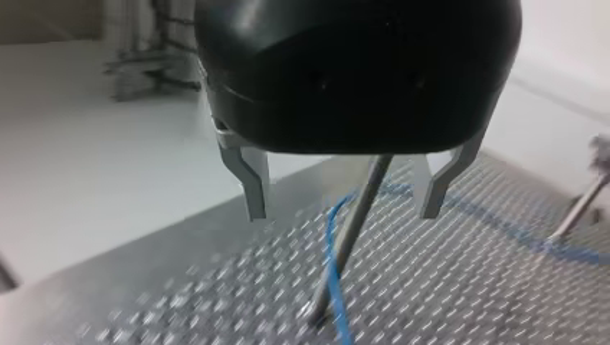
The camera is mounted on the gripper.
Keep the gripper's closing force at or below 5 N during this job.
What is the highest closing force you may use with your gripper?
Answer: The highest closing force I may use is 5 N.
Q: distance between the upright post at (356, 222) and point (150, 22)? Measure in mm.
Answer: 1892 millimetres
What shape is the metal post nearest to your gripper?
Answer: It is a long, thin, straight rod that looks round like a cylinder.
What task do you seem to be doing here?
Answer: I seem to be moving my open gripper near a metal post and a cord, perhaps to grasp one of them, but the exact task isn't clear.
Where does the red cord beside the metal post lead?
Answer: The cord beside the post is blue, not red, and it runs down past the post and out of the bottom of the view.
